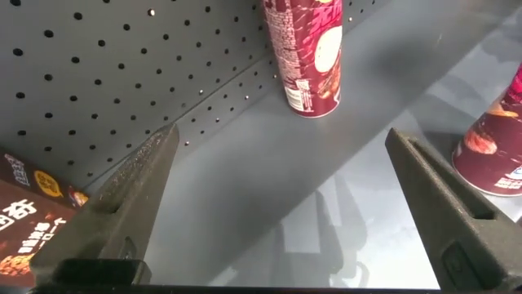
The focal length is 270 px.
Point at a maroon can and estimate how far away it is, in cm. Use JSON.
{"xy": [305, 20], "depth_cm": 23.2}
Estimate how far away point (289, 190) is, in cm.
29.0
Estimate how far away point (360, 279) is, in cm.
23.1
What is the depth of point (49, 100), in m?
0.226
